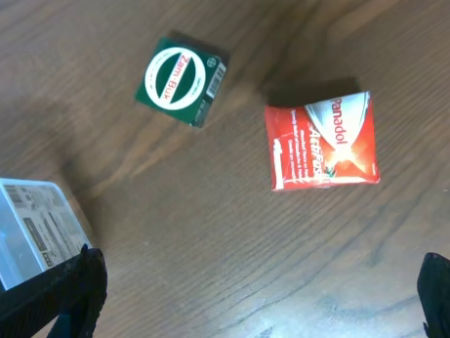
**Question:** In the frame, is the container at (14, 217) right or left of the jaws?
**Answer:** Left

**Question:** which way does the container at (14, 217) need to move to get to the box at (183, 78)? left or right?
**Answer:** Right

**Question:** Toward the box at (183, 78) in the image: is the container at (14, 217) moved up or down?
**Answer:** Up

